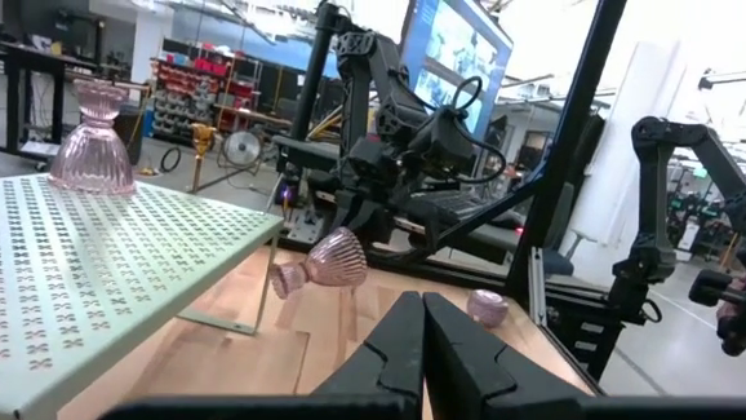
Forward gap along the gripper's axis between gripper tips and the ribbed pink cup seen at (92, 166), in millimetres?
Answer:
223 mm
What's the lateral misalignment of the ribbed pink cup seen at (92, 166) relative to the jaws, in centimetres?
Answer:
left by 23.7 cm
